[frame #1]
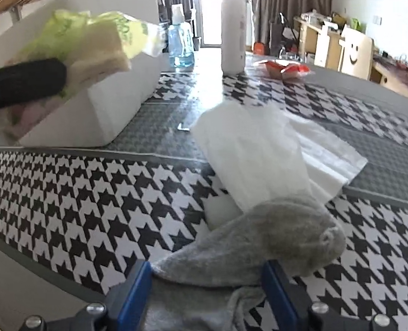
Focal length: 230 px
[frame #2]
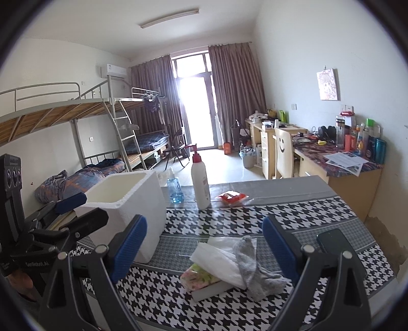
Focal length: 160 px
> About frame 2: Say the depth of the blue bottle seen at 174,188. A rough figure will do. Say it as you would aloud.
fifty-two centimetres
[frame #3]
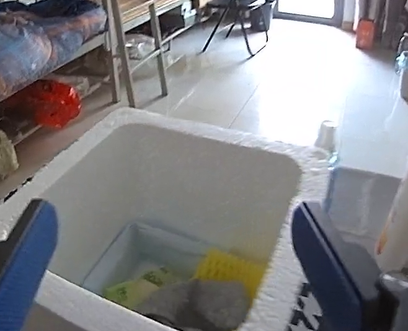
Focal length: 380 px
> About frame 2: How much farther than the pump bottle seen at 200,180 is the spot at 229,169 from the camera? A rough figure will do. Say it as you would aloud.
two hundred thirty centimetres
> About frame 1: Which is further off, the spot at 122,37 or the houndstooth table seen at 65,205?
the houndstooth table seen at 65,205
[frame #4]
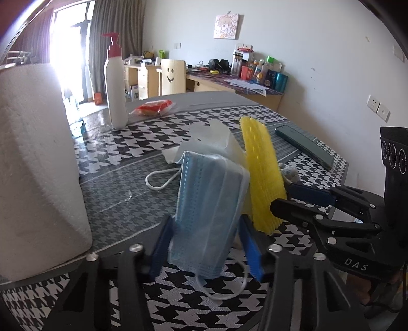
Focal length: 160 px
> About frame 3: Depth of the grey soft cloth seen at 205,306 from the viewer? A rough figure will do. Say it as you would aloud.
twenty-seven centimetres
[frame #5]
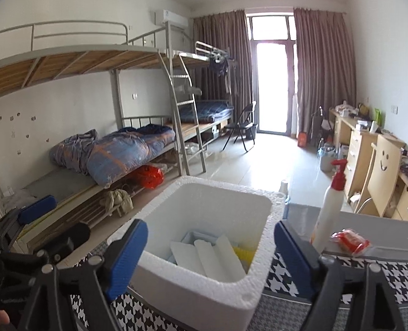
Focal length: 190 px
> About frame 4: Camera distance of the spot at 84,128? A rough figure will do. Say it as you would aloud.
twenty-six centimetres
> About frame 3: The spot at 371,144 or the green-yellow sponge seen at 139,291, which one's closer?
the green-yellow sponge seen at 139,291
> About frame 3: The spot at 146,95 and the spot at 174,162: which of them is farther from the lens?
the spot at 146,95
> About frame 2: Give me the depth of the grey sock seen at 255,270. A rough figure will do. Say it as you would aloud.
twenty-two centimetres
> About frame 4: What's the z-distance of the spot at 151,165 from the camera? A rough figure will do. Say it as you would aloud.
twenty-one centimetres
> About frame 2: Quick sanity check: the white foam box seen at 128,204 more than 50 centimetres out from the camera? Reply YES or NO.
NO
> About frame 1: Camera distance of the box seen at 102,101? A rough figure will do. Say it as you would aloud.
twenty centimetres
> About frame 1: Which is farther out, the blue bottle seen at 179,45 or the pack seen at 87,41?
the blue bottle
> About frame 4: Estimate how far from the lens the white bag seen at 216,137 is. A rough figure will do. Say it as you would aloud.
twelve centimetres
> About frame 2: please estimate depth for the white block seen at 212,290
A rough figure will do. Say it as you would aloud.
twenty-two centimetres
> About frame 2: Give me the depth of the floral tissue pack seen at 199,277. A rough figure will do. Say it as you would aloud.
twenty-four centimetres
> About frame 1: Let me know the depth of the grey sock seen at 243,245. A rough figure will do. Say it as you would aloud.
eleven centimetres
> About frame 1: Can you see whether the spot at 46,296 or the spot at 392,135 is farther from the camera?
the spot at 392,135
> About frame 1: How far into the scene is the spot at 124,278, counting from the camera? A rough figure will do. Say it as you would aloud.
twelve centimetres
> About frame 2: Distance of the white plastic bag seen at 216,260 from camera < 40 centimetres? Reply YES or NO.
YES
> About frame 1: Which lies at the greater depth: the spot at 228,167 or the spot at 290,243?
the spot at 228,167
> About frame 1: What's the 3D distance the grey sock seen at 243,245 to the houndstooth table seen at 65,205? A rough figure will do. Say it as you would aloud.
fifteen centimetres
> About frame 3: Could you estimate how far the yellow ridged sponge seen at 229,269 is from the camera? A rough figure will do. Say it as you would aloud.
thirty centimetres
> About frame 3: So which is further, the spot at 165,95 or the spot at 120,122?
the spot at 165,95
